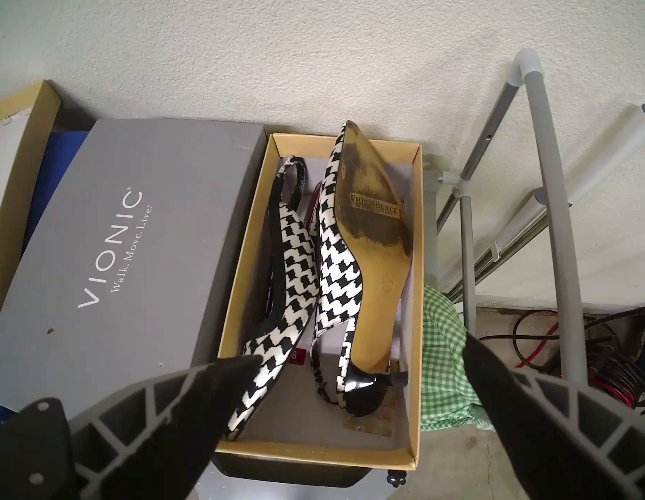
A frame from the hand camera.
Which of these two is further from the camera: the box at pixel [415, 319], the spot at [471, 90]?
The spot at [471, 90].
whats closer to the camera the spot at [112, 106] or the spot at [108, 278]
The spot at [108, 278].
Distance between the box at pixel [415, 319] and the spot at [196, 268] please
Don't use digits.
Seventeen centimetres.
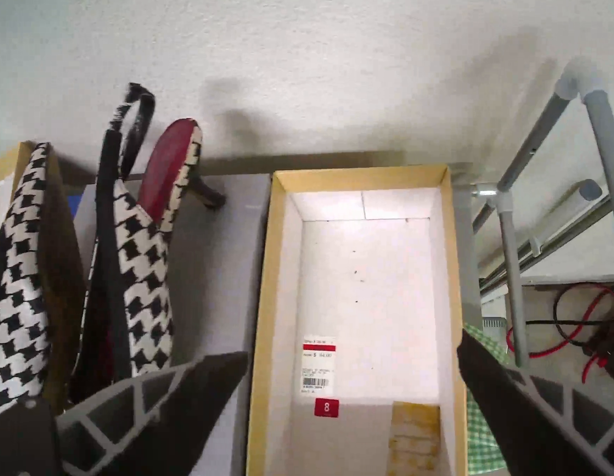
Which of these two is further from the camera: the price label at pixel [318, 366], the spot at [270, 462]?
The price label at pixel [318, 366].
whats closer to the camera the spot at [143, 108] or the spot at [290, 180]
The spot at [143, 108].
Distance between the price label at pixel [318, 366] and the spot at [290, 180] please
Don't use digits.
Seventeen centimetres.
